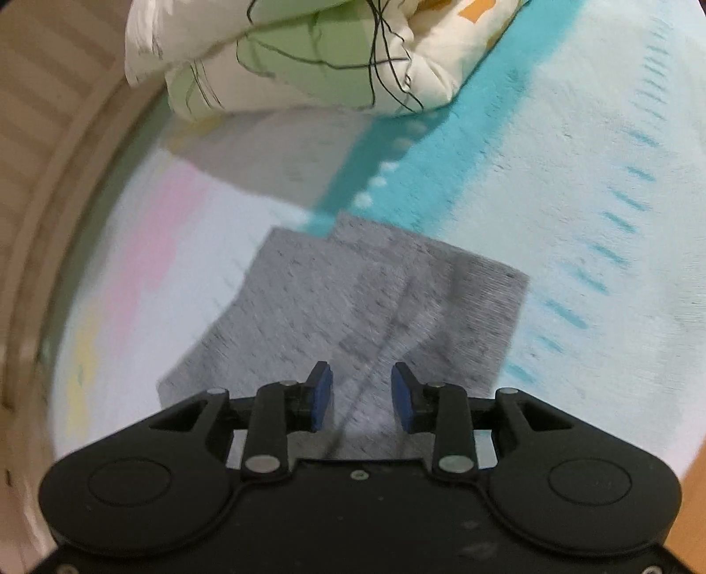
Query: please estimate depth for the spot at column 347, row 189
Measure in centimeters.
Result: around 23.9 centimeters
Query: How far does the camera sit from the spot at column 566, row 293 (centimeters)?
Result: around 13.6 centimeters
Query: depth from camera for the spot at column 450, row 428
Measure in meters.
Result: around 0.068 meters
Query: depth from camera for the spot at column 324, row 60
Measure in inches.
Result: around 7.0 inches
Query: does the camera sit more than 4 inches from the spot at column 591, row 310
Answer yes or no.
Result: yes
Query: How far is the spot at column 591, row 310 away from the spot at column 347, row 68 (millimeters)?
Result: around 199 millimeters
